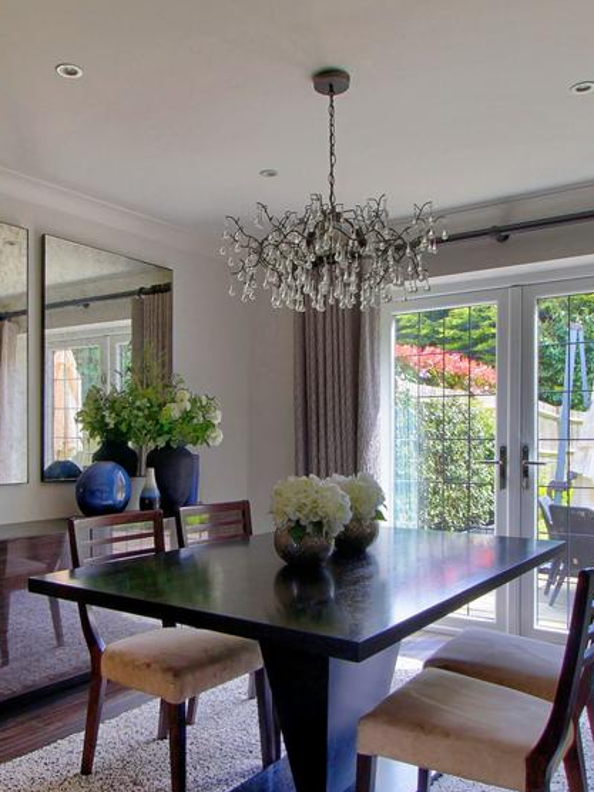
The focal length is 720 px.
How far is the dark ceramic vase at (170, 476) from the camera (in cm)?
387.9
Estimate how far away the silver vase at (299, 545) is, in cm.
227.1
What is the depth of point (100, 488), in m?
3.56
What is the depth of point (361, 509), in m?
2.56
